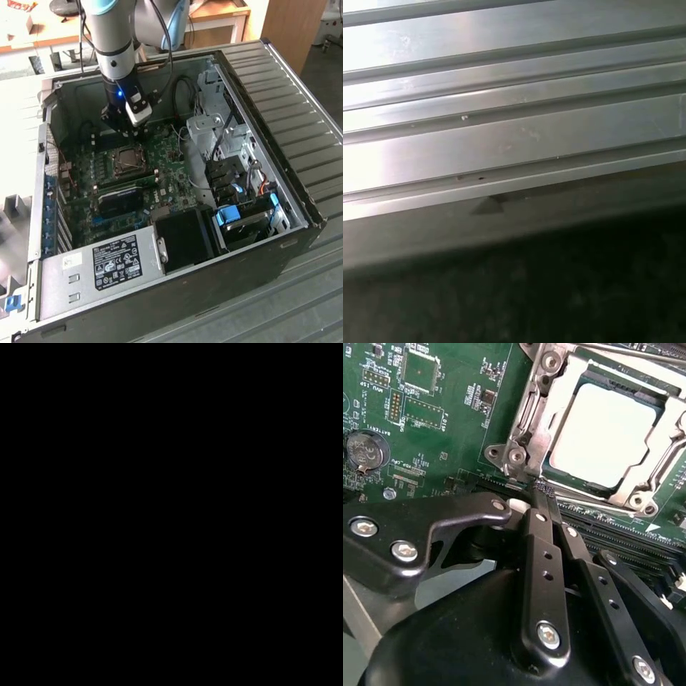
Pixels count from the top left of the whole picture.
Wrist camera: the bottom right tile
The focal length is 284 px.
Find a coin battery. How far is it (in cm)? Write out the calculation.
Pixel: (366, 450)
Endpoints: (347, 457), (386, 442)
Size in pixels = √((386 - 347)² + (457 - 442)²) = 42 px
Actual size ≈ 2.4 cm
Depth = focal length · actual size / size in pixels = 284 · 2.4 / 42 = 16.2 cm
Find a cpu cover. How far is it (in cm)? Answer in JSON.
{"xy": [535, 411], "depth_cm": 13.5}
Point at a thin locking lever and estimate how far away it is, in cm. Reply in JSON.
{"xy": [606, 508], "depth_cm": 16.1}
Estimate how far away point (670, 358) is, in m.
0.122
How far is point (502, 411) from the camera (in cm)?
14.2
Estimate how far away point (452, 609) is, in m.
0.068
